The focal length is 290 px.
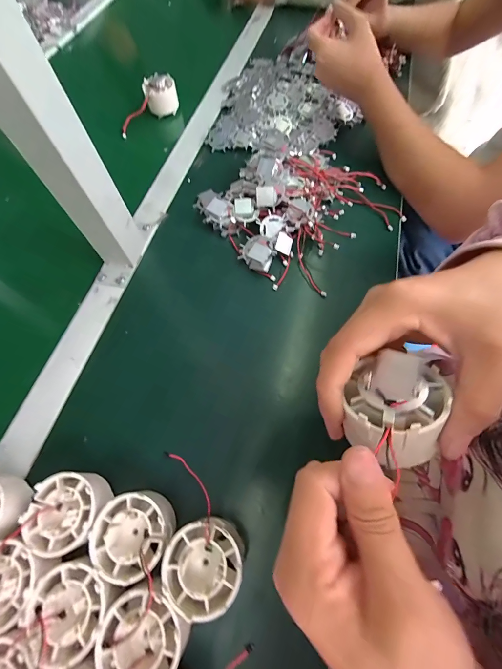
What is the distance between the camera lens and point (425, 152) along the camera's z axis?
340 mm

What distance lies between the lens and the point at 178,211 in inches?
15.27

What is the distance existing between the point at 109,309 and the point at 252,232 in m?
0.191

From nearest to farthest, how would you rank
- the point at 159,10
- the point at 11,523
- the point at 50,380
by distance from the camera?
1. the point at 11,523
2. the point at 50,380
3. the point at 159,10

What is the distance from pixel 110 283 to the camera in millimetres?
342

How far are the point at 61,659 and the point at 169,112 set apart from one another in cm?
66.1

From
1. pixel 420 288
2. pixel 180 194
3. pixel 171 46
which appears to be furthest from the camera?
pixel 171 46

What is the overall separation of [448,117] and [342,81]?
573mm

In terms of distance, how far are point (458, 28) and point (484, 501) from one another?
75.4 cm

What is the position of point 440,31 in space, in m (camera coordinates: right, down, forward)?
(0.334, -0.534, 0.511)

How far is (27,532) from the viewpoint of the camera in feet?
0.678

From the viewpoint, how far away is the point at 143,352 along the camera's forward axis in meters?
0.401

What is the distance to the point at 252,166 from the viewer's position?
0.355 meters

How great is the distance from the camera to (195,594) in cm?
18.7

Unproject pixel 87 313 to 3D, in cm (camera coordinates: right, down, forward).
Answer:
(-18.4, -2.4, 32.8)

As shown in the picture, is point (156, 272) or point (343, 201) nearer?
point (343, 201)

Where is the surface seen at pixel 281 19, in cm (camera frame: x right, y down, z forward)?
(7.0, -72.7, 67.0)

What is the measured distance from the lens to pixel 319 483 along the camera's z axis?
0.121 m

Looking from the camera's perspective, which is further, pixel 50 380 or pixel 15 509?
pixel 50 380

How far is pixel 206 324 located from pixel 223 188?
0.195 m

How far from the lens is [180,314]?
41.9 centimetres

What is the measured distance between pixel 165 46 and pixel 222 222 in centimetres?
163.8

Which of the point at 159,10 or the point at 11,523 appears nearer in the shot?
the point at 11,523
